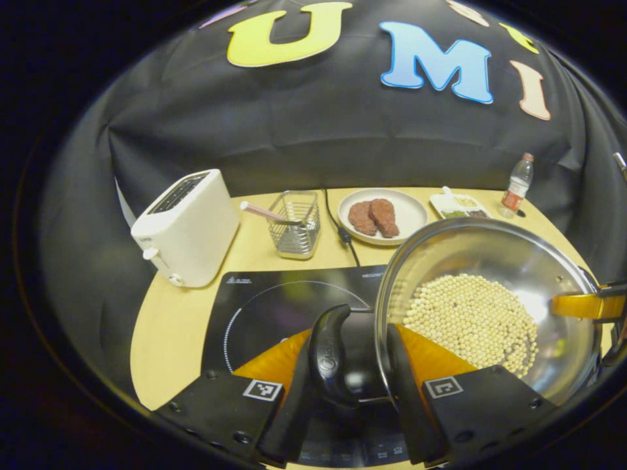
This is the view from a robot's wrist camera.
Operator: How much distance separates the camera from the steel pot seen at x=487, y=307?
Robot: approximately 16.2 cm
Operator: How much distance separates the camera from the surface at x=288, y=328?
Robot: approximately 24.6 cm
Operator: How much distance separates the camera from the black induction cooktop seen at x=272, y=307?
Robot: approximately 27.6 cm
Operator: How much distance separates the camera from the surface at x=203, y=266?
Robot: approximately 36.0 cm
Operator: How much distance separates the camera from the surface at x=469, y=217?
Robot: approximately 18.8 cm
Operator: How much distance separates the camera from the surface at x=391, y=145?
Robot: approximately 50.8 cm
